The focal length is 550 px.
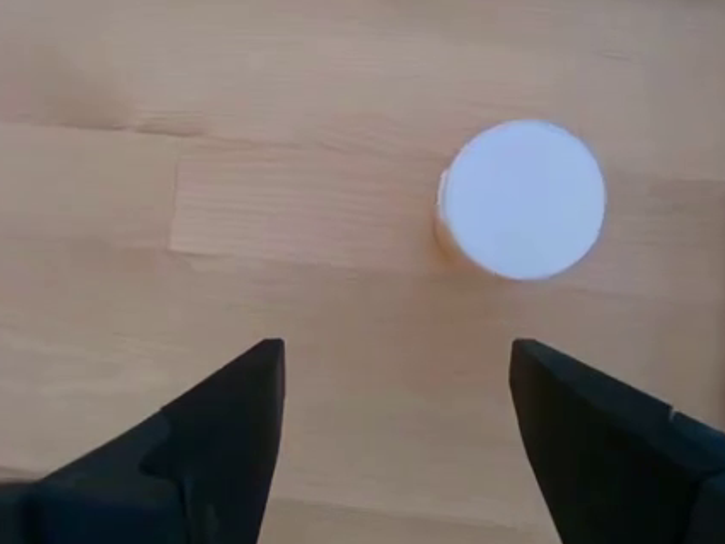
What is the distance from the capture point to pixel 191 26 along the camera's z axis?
0.224m

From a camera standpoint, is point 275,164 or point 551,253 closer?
point 551,253

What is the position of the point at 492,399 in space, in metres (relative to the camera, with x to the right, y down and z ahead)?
(0.051, 0.050, 0.218)

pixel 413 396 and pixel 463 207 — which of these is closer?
pixel 463 207

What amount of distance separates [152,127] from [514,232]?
0.154 metres

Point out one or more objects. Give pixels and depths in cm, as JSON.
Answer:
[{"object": "white-capped bottle", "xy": [524, 200], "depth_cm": 15.2}]

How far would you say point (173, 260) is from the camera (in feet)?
0.731

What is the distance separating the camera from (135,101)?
0.224m

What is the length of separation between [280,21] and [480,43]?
0.081 metres

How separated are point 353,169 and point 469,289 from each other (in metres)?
0.066

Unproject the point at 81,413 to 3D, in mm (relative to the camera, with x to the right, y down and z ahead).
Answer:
(-115, 58, 223)

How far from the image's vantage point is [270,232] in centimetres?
22.2

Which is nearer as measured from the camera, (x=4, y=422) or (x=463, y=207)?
(x=463, y=207)

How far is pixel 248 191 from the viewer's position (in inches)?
8.75

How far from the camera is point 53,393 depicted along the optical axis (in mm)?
224

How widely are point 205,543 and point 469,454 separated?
0.172 m

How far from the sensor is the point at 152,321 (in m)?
0.223

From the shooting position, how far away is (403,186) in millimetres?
220
